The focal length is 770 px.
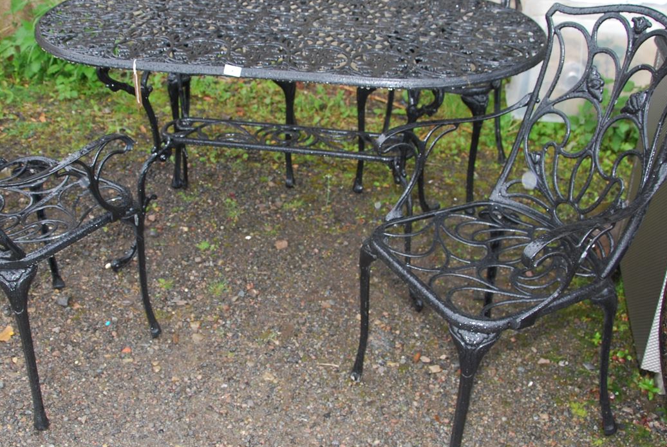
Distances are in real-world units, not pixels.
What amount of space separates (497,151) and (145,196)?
1726 mm

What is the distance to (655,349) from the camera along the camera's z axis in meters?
2.54

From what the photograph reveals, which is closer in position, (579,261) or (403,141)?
(579,261)

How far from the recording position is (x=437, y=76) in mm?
2351

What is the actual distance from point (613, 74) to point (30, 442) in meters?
3.24

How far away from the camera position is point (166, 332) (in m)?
2.78

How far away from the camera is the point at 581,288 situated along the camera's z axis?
7.06ft

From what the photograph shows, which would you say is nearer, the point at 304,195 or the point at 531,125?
the point at 531,125

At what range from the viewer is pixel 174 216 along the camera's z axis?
335 cm

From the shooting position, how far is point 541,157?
2.47m

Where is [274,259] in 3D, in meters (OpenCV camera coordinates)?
(-0.24, 0.15, 3.15)

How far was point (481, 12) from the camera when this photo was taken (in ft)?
9.49

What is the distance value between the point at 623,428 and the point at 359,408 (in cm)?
82

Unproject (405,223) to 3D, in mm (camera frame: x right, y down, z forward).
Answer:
(229, -1, 2511)

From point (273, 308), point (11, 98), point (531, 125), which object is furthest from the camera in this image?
point (11, 98)

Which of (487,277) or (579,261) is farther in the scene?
(487,277)

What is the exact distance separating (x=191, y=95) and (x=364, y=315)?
2223 millimetres

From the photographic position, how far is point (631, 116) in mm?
2255

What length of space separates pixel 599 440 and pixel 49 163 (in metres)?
1.98

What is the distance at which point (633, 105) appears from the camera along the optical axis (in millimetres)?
2233

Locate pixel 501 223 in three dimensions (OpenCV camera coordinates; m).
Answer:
(0.51, 0.00, 2.44)

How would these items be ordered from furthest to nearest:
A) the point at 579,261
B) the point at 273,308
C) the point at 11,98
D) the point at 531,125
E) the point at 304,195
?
the point at 11,98, the point at 304,195, the point at 273,308, the point at 531,125, the point at 579,261

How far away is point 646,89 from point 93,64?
164cm
